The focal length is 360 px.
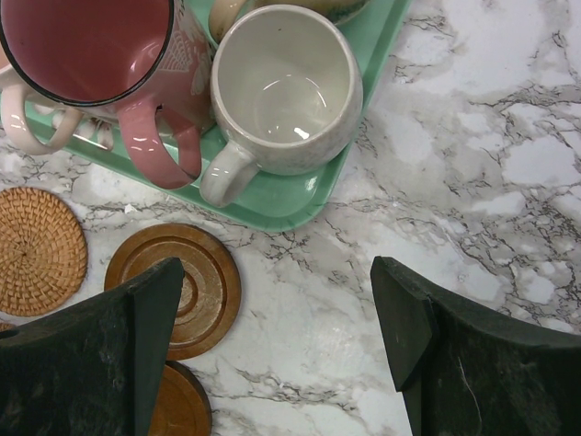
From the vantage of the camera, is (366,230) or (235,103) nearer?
(235,103)

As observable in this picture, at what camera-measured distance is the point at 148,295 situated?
0.370ft

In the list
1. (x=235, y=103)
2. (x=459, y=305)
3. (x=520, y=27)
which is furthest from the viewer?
(x=520, y=27)

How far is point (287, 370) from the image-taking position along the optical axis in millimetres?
292

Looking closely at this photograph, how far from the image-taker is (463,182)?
0.913 ft

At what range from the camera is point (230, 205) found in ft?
0.935

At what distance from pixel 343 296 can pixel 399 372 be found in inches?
6.88

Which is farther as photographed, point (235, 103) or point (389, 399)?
point (389, 399)

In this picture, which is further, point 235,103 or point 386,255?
point 386,255

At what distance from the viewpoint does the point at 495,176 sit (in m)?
0.277

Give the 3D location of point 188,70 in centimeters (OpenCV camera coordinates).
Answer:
(-5.4, -7.9, 19.3)

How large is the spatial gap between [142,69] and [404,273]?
0.253 m

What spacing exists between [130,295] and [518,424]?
0.093 metres

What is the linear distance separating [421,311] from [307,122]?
205mm

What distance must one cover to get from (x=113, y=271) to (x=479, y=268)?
289 millimetres

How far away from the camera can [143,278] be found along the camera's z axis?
0.382 ft

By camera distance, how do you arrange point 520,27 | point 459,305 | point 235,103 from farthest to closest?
point 520,27
point 235,103
point 459,305

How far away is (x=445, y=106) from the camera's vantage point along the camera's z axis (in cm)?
27.7

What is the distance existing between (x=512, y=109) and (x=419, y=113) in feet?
0.232

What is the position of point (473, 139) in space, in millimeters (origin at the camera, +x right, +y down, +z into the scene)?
(142, -61, 277)

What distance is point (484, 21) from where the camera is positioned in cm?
27.4

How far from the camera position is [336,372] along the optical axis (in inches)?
11.41

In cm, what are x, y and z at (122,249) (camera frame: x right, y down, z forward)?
(-13.4, 2.5, 28.8)
